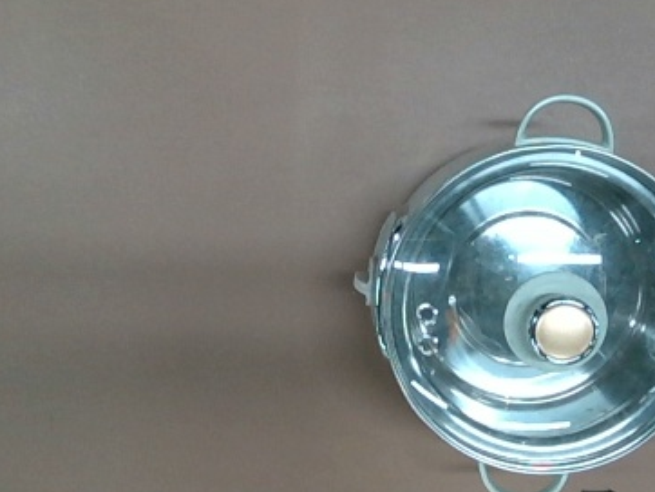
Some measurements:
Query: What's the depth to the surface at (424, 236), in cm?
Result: Depth: 51.7 centimetres.
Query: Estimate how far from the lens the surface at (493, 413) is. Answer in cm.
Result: 53.7 centimetres or so.
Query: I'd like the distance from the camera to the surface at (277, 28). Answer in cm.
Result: Somewhere near 61.9 centimetres.
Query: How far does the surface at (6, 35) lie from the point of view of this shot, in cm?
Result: Somewhere near 64.9 centimetres.
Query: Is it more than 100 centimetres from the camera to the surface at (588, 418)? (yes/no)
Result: no
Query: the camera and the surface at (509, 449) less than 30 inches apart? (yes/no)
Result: yes
